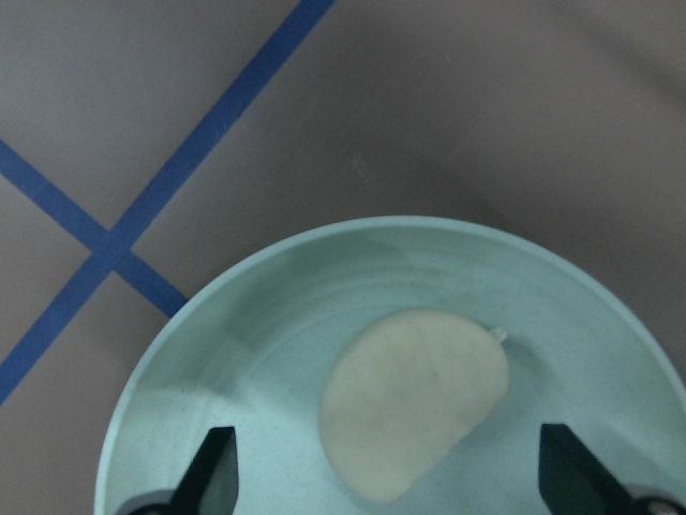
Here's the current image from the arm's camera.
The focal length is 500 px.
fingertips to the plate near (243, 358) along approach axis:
0.02 m
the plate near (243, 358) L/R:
Left
